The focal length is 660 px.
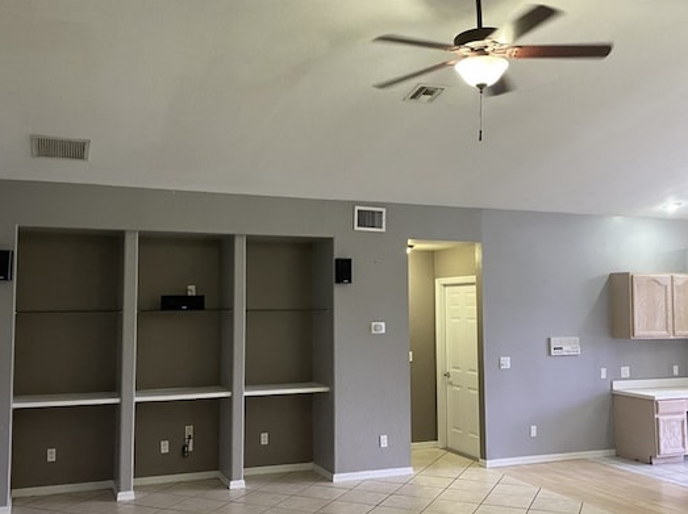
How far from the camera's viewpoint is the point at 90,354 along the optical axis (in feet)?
19.7

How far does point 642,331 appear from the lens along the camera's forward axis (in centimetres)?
735

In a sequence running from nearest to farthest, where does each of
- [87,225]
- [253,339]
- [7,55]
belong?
[7,55], [87,225], [253,339]

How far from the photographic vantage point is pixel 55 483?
5806mm

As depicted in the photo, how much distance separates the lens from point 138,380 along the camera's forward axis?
20.2 ft

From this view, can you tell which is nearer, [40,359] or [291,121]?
[291,121]

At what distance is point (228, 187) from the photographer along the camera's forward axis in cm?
585

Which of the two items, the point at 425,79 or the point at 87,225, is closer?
the point at 425,79

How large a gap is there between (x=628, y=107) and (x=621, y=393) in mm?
3611

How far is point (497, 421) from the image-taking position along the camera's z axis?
6907mm

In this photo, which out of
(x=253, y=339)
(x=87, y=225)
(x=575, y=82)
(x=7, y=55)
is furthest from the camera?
(x=253, y=339)

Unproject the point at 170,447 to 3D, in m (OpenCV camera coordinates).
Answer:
(-1.65, 1.81, 6.22)

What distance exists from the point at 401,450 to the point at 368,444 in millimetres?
376

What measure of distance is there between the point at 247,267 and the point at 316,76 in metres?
2.78

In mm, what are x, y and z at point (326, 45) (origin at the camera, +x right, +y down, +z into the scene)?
(-103, -1263, 3929)

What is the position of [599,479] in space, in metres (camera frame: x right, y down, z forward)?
(2.43, 2.12, 6.41)

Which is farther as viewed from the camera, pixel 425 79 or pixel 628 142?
pixel 628 142

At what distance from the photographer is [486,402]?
6854mm

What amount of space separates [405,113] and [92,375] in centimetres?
368

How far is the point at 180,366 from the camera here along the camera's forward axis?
6344mm

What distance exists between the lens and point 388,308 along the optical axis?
256 inches

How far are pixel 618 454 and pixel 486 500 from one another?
2.51m

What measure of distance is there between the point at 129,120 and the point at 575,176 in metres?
4.18
